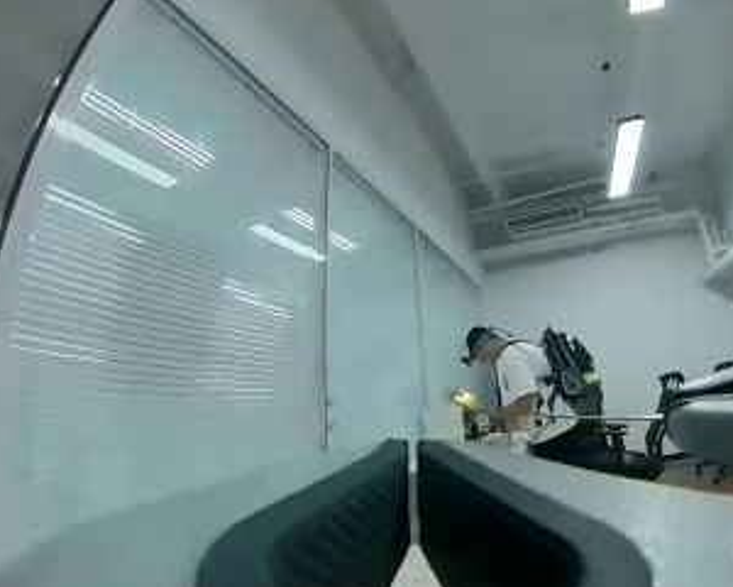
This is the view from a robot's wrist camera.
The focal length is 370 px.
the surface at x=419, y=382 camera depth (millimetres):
2249
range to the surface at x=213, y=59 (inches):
45.9
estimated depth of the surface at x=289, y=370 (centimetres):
132.0
